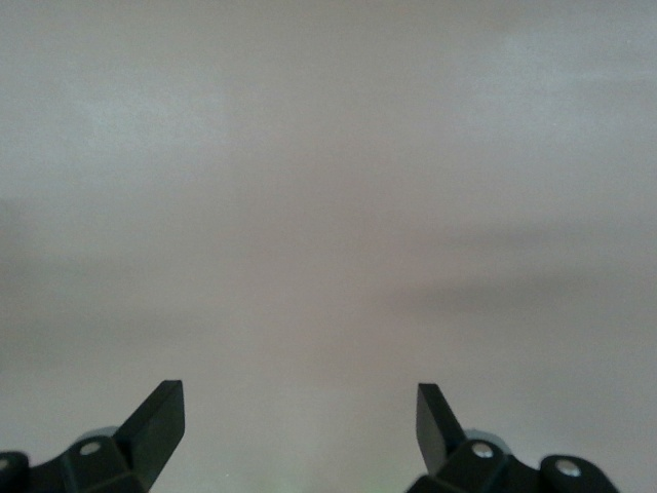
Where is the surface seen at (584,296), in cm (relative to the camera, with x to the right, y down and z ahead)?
(36.5, 6.9, 56.7)

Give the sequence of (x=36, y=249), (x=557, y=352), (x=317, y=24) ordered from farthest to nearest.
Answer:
(x=557, y=352) → (x=36, y=249) → (x=317, y=24)

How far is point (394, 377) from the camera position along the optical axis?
592 mm

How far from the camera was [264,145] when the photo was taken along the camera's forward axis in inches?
20.58

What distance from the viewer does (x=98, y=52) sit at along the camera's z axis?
1.634ft

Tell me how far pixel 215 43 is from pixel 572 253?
556 mm

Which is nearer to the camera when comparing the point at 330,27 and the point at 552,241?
the point at 330,27

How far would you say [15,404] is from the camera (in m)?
0.597

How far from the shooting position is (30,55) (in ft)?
1.636

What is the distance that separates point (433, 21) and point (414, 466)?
2.111ft

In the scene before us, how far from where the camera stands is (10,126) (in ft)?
1.692

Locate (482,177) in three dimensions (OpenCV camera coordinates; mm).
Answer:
(204, -95, 533)

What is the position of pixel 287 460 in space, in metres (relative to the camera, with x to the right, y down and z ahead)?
(-0.068, 0.334, 0.620)

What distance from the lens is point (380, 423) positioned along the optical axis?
1.993 feet

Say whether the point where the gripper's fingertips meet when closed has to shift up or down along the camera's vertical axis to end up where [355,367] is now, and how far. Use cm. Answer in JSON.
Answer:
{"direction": "down", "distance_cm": 11.7}

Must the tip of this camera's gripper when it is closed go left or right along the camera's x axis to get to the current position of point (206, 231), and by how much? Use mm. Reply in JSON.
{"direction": "left", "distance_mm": 160}

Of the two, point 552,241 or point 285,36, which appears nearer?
point 285,36

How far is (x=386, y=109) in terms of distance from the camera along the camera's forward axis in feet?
1.688

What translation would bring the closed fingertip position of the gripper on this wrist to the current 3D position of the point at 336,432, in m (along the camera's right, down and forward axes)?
(0.019, 0.225, 0.447)

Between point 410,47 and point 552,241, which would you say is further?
point 552,241

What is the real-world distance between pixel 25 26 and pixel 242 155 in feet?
1.008

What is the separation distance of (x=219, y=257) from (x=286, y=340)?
154 millimetres

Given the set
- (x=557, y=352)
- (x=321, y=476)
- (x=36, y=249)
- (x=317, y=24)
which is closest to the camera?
(x=317, y=24)

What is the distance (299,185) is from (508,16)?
0.338 m

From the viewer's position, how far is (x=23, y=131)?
0.517 meters

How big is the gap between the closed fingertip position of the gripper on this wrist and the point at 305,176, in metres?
0.400

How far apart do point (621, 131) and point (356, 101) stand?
1.160 feet
